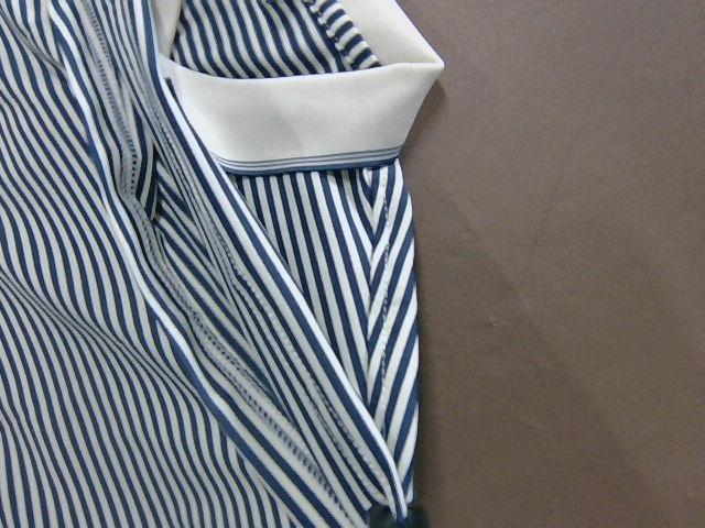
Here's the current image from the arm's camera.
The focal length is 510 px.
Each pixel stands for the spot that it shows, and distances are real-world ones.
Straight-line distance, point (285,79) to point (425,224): 8.1 cm.
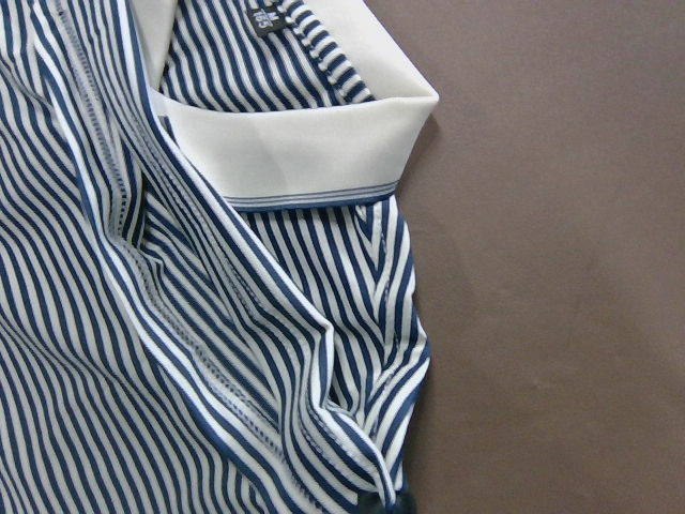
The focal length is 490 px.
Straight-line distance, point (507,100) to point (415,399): 12.0 cm.
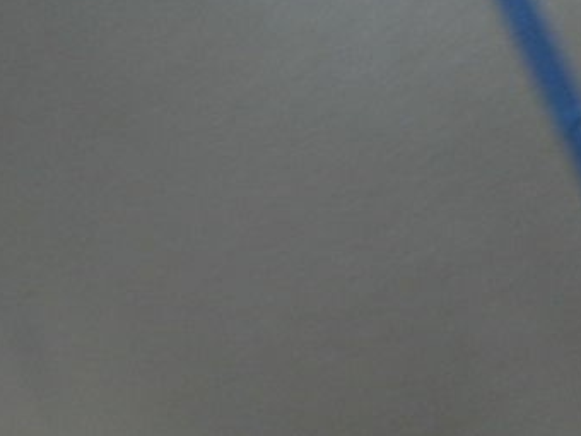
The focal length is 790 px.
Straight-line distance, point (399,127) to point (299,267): 5.3 cm.
